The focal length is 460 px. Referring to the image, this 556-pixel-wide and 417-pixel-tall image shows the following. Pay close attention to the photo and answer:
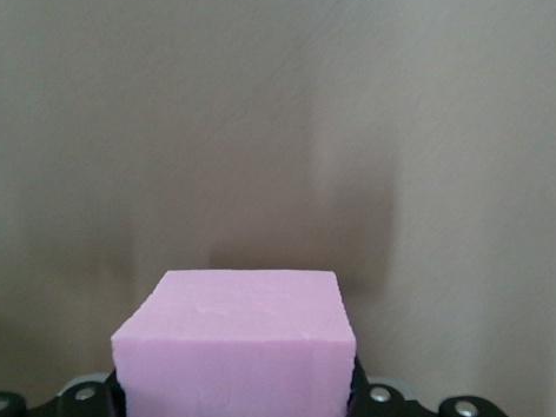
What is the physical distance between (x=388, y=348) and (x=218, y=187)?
0.302ft

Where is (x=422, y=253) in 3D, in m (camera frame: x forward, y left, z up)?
(0.176, -0.055, -0.017)

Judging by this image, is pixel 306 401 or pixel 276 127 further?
pixel 276 127

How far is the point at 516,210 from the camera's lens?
0.172 meters

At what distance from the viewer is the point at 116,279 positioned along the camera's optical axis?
18.4 centimetres

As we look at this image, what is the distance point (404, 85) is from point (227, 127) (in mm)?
68

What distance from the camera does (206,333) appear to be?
0.378ft

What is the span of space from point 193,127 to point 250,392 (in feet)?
0.328

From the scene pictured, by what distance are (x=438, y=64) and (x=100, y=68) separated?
127 millimetres

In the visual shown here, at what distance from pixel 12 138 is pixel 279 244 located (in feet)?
0.372

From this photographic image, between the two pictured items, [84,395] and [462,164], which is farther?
[462,164]

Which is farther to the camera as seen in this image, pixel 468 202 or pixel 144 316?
pixel 468 202

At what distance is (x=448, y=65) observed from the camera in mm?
166

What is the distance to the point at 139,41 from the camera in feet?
0.557

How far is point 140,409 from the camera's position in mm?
117

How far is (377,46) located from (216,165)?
0.245 feet

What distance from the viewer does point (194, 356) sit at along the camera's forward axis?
114 mm

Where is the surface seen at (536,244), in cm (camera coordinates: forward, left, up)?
(17.4, -9.9, -1.4)

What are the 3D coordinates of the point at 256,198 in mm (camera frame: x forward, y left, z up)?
(176, 8, 4)

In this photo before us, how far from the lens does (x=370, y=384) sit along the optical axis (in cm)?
12.1

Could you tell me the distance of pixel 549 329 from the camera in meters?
0.179
